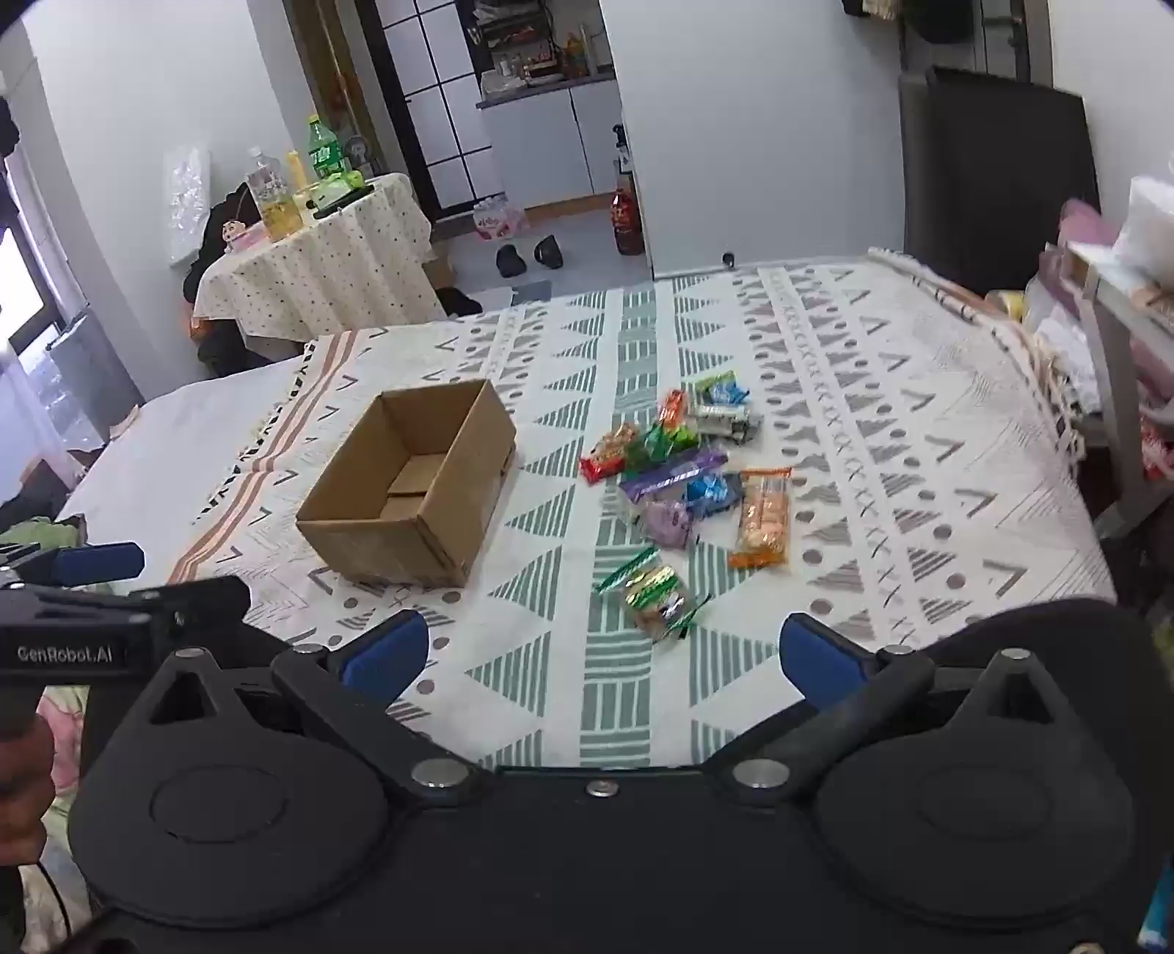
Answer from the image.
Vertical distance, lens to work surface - 37.8 cm
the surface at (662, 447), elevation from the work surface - 2.9 cm
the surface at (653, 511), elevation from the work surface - 2.9 cm
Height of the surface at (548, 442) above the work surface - 0.0 cm
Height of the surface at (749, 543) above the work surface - 2.2 cm
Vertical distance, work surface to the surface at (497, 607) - 0.0 cm
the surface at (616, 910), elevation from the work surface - 32.6 cm
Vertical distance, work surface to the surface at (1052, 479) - 1.9 cm
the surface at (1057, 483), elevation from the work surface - 1.8 cm
